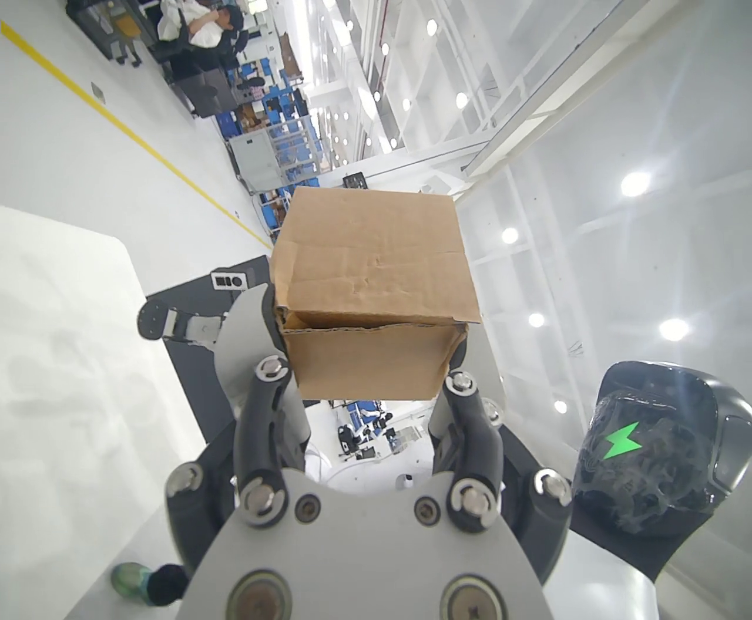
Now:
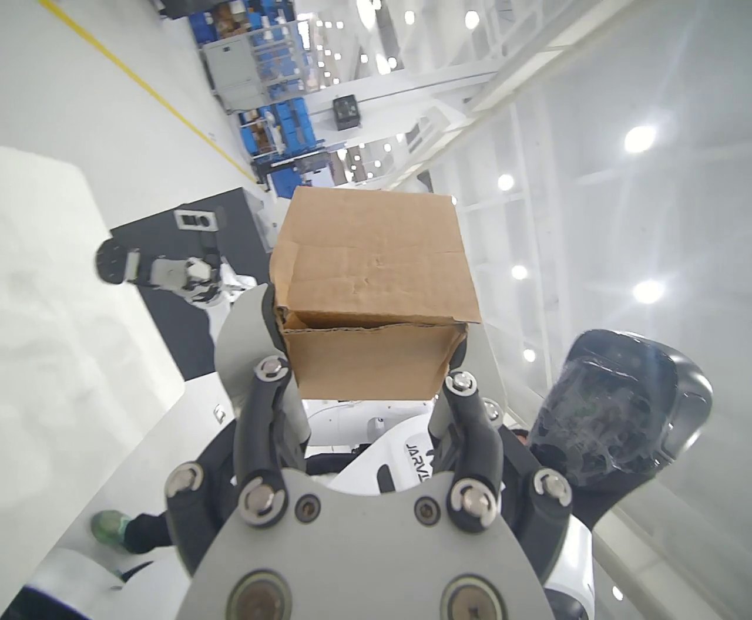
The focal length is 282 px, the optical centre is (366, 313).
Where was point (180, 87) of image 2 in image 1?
[209, 174]
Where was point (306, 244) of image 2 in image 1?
moved
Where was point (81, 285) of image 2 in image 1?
[116, 345]
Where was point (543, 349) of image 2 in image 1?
[574, 399]
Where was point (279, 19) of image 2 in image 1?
[295, 114]
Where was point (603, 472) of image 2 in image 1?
[656, 513]
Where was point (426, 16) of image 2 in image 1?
[421, 102]
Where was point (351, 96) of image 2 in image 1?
[359, 173]
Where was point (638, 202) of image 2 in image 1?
[645, 243]
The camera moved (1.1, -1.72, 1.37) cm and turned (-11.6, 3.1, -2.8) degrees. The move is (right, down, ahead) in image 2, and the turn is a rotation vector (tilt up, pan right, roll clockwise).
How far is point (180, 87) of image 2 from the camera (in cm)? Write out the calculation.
In image 1: (209, 174)
Lens distortion: too large to triangulate
Depth by eye ≈ 328.6 cm
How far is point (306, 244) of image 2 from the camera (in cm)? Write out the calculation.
In image 1: it moved, so can't triangulate
Depth by eye ≈ 11.2 cm
